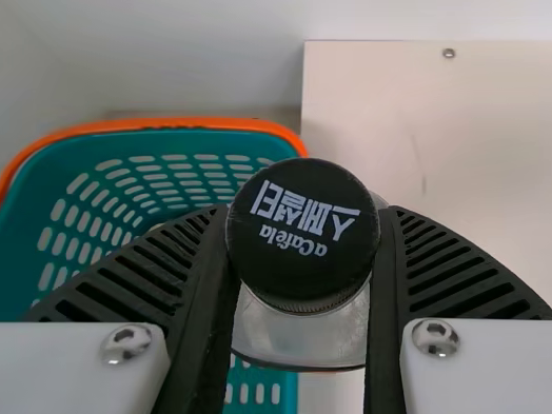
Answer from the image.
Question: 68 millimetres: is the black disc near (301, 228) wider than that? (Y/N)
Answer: N

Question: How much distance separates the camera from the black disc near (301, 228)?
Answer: 10.4 centimetres

